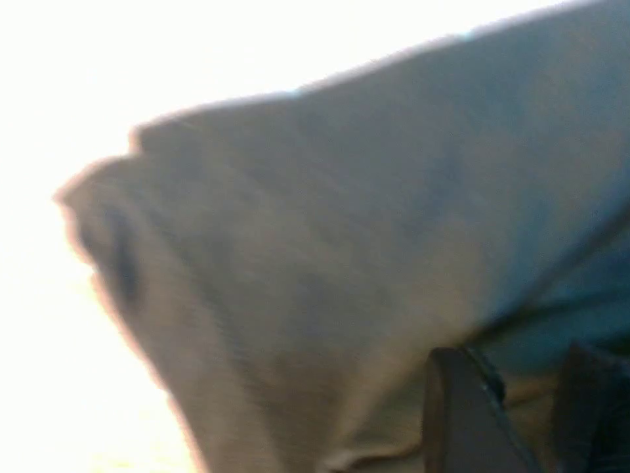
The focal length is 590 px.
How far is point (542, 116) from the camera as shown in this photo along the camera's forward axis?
0.511 ft

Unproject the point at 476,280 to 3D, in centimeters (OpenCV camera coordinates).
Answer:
(4.3, 1.2, 16.0)

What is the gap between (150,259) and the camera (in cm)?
15.8

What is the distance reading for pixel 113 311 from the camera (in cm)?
16.0

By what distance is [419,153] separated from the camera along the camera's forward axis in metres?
0.156

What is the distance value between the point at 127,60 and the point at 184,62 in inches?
0.56

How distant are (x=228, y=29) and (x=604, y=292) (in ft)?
0.397

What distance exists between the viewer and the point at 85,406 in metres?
0.164

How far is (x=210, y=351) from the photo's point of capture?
162 mm

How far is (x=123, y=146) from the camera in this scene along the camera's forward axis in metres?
0.153

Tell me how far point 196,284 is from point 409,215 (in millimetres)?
59

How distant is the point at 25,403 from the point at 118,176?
7.0 centimetres

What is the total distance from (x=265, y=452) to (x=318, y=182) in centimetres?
7.9

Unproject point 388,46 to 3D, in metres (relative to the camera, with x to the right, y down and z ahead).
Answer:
(0.019, -0.049, 0.154)

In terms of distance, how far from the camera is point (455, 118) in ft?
0.510

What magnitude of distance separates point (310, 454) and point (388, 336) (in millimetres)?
42

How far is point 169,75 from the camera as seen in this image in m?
0.151

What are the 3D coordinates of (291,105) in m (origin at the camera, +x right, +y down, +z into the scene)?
(-0.006, -0.034, 0.153)
